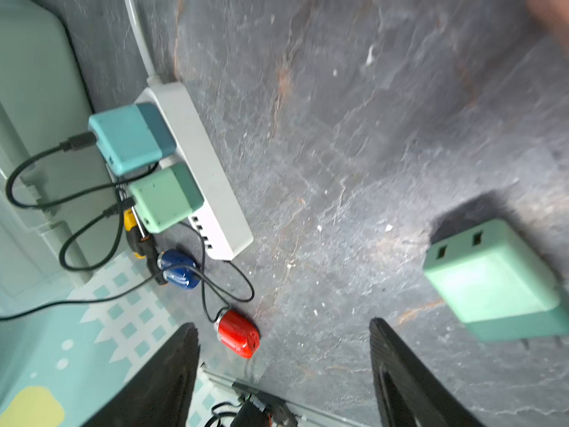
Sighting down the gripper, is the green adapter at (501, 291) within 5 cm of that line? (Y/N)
N
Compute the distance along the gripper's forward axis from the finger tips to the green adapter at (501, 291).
2.2 cm more.
